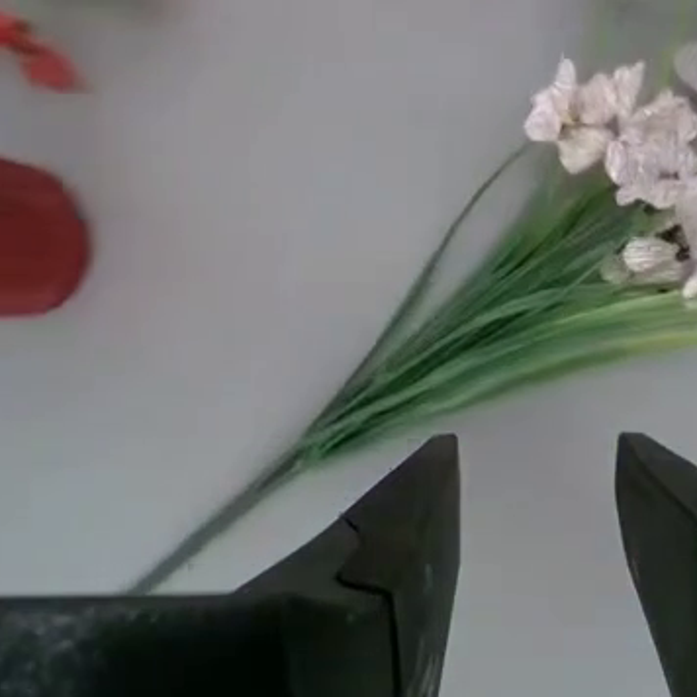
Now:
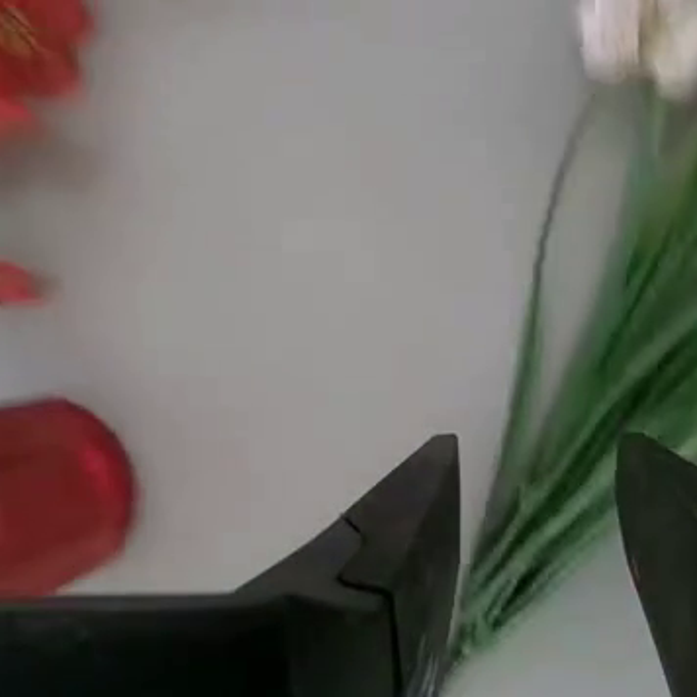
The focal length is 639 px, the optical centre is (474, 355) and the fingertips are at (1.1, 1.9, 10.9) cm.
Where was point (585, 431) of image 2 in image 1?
[435, 346]
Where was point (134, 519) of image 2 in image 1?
[76, 286]
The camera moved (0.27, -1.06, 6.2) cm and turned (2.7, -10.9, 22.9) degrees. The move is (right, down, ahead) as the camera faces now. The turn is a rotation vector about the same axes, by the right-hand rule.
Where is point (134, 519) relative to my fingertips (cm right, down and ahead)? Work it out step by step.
Same point in image 1: (76, 286)
Lens distortion: small
Corrected for the turn = (76, 286) rotated by (-2.7, 10.9, -22.9) degrees = (235, 444)
Parallax in x = 235 - 134 = 101 px
Pixels from centre = 235 - 474 = -239 px
Depth = (focal length × move right - pixels from centre × move ahead) / parallax = (639 × 0.27 - (-239) × 6.2) / 101 = (172.53 - (-1481.8)) / 101 = 1654.33 / 101 = 16.4 cm
Right of the camera = (x - centre x) × depth / focal length = (134 - 474) × 16.4 / 639 = -8.7 cm
Down from the camera = (y - centre y) × depth / focal length = (519 - 355) × 16.4 / 639 = 4.2 cm
Offset = (right, down, depth) - fingertips = (-8.7, 4.2, 16.4) - (1.1, 1.9, 10.9) = (-9.8, 2.3, 5.5) cm
If I closed now, would that point be between the fingertips? no
